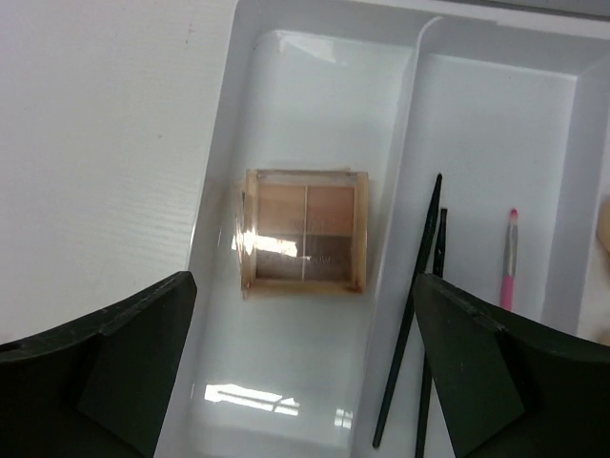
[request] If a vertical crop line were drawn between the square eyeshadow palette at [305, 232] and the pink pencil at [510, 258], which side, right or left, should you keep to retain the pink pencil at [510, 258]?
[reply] right
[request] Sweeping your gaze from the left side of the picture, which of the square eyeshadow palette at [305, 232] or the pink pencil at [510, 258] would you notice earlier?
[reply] the square eyeshadow palette
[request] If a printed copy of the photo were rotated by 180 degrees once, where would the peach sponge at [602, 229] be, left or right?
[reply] left
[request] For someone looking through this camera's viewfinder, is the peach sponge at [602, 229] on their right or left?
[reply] right
